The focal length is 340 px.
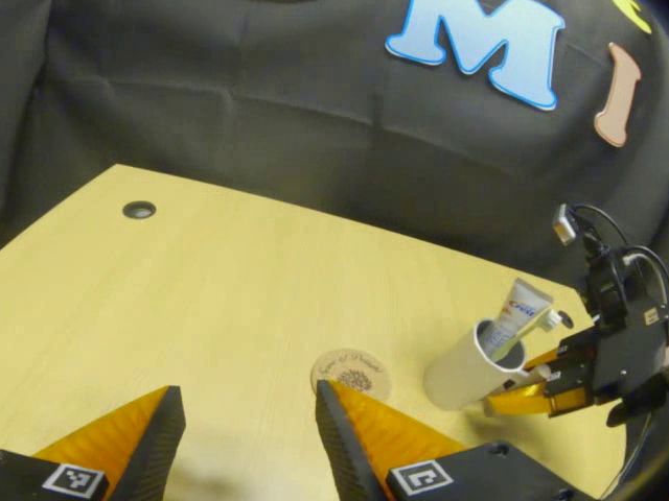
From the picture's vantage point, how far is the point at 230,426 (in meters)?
0.292

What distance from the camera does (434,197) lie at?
800mm

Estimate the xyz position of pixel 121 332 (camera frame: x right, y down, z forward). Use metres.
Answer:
(-0.252, 0.118, 0.331)

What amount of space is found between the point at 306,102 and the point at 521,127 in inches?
21.54

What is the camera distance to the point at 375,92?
68.7cm

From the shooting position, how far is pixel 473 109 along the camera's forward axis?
2.258ft

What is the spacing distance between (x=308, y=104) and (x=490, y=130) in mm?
452

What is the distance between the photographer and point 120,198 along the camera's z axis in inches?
21.79

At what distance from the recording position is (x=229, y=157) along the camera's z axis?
767 millimetres

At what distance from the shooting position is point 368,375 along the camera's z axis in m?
0.409

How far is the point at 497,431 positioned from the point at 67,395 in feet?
1.842

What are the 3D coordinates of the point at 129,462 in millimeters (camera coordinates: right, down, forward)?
(-58, 78, 69)

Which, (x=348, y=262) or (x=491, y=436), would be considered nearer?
(x=491, y=436)

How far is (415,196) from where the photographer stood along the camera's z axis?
0.803m

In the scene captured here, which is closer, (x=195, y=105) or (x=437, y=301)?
(x=437, y=301)

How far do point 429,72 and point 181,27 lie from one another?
0.621 meters

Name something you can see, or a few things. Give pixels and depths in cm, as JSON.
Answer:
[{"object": "wooden desktop", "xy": [166, 304], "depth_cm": 39.4}, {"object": "round cork coaster", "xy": [350, 376], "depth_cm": 40.0}]
